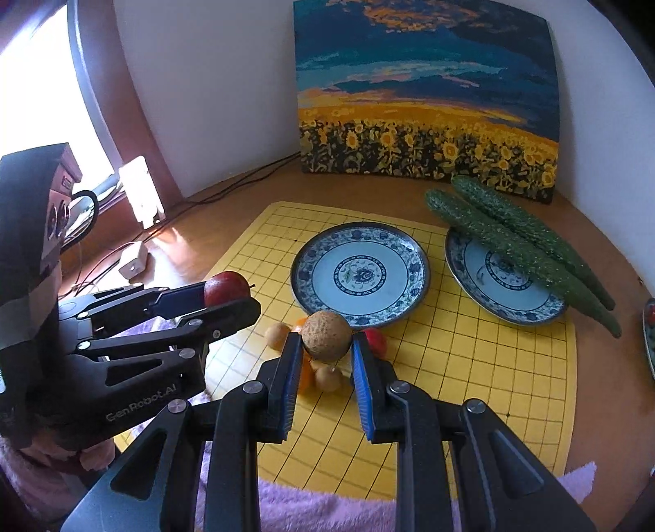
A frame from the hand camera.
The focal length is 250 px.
Question: hey which is further back, the sunflower painting or the rough tan round fruit seen at (x=326, y=333)
Answer: The sunflower painting

Question: I'm curious how wide the rough tan round fruit seen at (x=326, y=333) is. [cm]
Answer: ~2.2 centimetres

Question: From this vantage point, how far off is the blue-patterned plate seen at (x=367, y=272)? [cm]
Answer: ~27.1 centimetres

